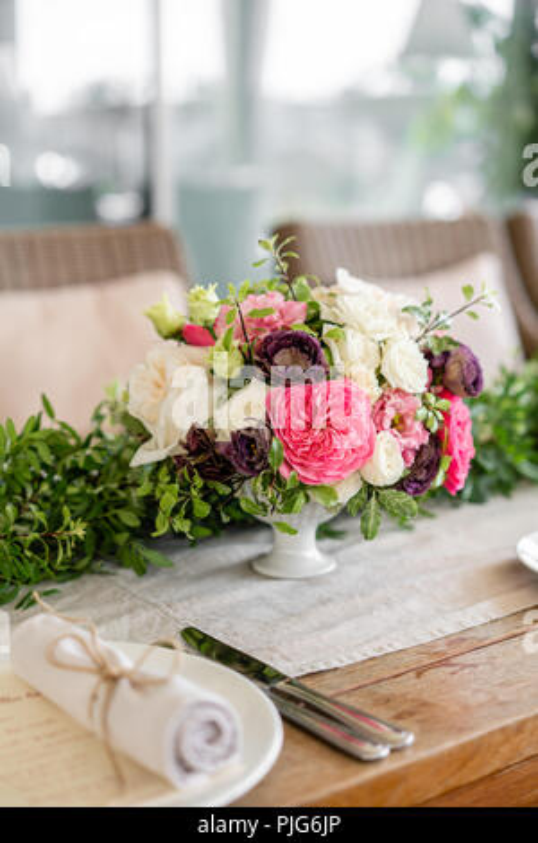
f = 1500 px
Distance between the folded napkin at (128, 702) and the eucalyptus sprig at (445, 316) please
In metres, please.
approx 0.54m
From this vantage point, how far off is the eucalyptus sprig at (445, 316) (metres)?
1.35m, roughly.
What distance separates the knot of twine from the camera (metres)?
Depth: 0.98m.
